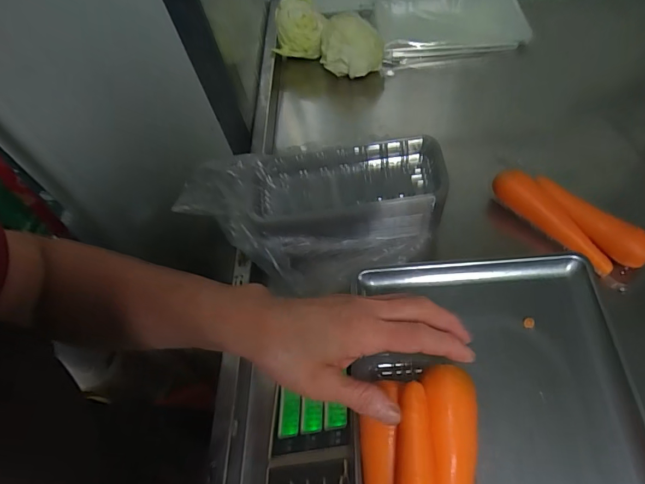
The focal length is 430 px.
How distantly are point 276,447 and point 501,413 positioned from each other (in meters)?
0.23

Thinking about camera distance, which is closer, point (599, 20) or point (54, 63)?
point (54, 63)

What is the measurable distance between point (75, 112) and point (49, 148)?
0.08 metres

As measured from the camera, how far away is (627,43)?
0.86 metres

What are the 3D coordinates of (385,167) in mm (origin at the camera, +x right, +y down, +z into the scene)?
(86, -99, 573)

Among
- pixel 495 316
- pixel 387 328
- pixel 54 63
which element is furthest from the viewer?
pixel 54 63

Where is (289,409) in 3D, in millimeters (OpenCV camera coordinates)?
(-33, 182, 471)

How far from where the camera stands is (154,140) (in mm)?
721

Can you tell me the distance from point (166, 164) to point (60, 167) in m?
0.17

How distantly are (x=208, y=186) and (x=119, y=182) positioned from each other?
293 mm

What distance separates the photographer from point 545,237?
22.12 inches

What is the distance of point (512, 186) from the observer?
22.80 inches

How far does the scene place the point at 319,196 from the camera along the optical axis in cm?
59.6

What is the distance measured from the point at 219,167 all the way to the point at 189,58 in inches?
7.33

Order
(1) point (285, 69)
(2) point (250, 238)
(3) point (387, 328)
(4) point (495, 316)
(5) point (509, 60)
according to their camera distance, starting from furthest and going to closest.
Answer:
(1) point (285, 69), (5) point (509, 60), (2) point (250, 238), (4) point (495, 316), (3) point (387, 328)

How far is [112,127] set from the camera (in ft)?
2.31

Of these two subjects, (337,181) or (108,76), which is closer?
(337,181)

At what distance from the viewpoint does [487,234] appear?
0.62 m

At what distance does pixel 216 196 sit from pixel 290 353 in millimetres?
309

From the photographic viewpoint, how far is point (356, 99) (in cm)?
86.1

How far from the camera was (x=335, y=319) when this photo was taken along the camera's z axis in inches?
11.87

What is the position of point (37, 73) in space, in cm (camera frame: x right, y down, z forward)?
(-38.0, -22.8, 64.5)

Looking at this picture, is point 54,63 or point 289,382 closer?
point 289,382
